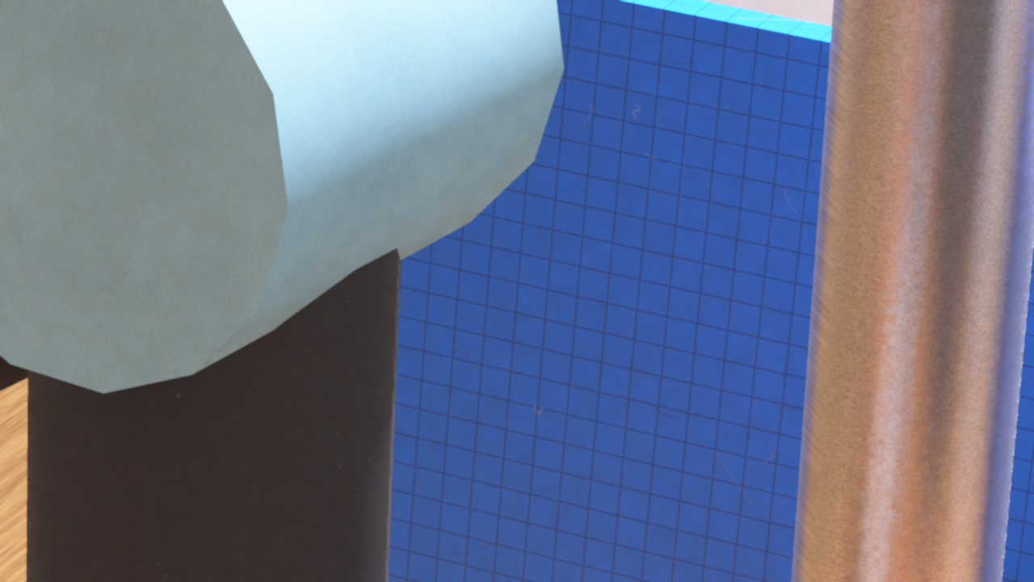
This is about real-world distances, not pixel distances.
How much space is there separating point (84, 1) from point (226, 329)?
65 mm

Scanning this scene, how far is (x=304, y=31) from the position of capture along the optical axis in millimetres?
792

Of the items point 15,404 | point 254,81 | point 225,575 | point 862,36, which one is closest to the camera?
point 254,81

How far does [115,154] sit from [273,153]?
0.035 metres

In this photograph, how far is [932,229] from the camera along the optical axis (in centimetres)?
146.2

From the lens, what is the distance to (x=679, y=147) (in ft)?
5.779

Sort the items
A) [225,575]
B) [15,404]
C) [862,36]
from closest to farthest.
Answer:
[225,575] → [862,36] → [15,404]

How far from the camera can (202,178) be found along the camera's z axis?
2.595ft

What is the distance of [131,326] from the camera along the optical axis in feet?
2.653

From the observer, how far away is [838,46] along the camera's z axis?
1.465 metres

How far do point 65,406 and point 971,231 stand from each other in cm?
66.4

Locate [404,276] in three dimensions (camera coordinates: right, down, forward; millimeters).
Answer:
(-47, -6, 1830)

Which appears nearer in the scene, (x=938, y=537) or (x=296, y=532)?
(x=296, y=532)

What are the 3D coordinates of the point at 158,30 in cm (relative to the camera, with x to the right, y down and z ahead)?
(-6.4, -4.7, 78.6)

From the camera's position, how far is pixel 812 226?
1750 mm

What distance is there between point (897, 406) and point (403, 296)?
0.389m

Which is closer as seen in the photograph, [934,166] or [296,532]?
[296,532]

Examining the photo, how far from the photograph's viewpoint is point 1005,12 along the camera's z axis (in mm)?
1436

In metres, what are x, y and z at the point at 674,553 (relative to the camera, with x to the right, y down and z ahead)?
(0.065, 0.109, 1.821)

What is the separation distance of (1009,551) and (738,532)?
0.379 ft

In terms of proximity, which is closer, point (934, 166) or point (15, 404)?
point (934, 166)

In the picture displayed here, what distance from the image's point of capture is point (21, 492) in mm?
4024

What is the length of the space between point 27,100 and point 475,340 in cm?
102.5
